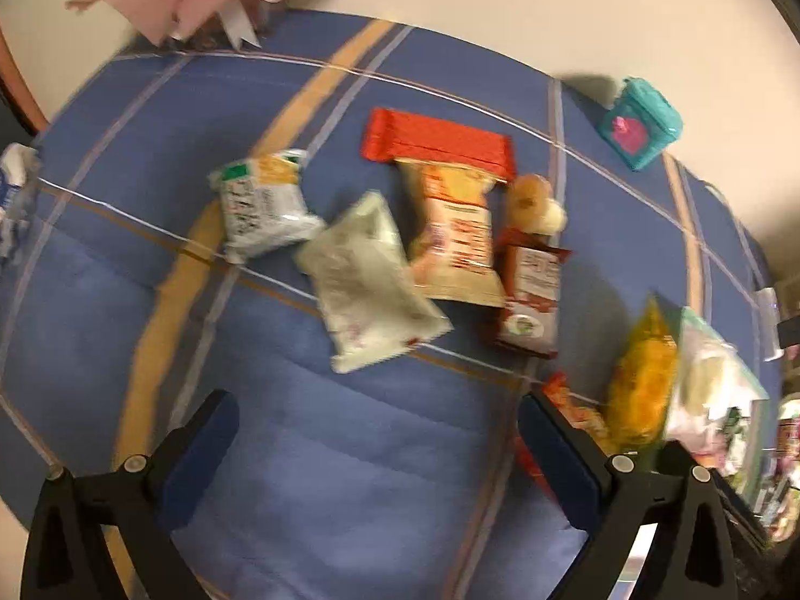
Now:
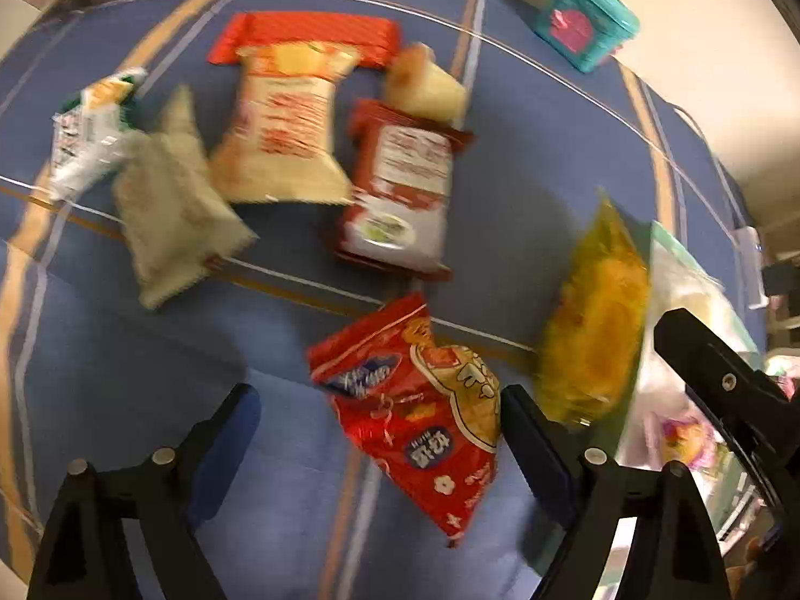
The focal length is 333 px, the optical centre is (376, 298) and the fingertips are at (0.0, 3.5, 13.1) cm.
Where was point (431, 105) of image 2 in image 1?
[546, 229]
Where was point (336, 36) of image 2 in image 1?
[468, 153]
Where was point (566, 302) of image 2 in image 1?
[623, 371]
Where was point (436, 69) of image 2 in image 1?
[552, 201]
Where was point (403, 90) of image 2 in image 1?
[526, 214]
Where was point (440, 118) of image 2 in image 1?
[545, 234]
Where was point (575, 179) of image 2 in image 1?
[628, 275]
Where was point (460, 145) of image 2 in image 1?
[563, 260]
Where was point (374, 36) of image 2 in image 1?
[495, 154]
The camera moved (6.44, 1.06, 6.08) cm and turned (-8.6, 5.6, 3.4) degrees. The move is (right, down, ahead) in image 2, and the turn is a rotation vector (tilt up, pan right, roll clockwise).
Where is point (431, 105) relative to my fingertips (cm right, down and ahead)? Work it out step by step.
Match in image 1: (546, 229)
Lens distortion: too large to triangulate
Depth ≈ 14.4 cm
Right of the camera ≈ 2.7 cm
Down from the camera ≈ -9.6 cm
From the fingertips = (right, down, depth) − fingertips = (2.7, -9.6, 14.4) − (0.0, 3.5, 13.1) = (2.7, -13.1, 1.3) cm
Between the fingers? no
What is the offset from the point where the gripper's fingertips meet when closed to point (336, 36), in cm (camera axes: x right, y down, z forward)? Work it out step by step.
Match in image 1: (468, 153)
Lens distortion: too large to triangulate
Depth ≈ 15.5 cm
Right of the camera ≈ -2.4 cm
Down from the camera ≈ -16.0 cm
From the fingertips = (right, down, depth) − fingertips = (-2.4, -16.0, 15.5) − (0.0, 3.5, 13.1) = (-2.4, -19.5, 2.4) cm
Between the fingers? no
